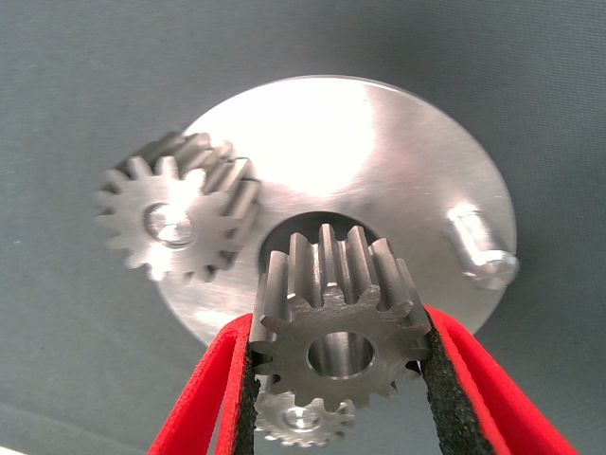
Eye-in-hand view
Question: What's the depth of pixel column 294, row 359 in this frame in mm? Number only.
Answer: 84

Question: Depth of the disc at column 379, row 142 from the viewer in mm? Number only.
Answer: 117

Question: Pixel column 373, row 68 and the disc at column 379, row 142: distance in mm? Number only.
Answer: 23

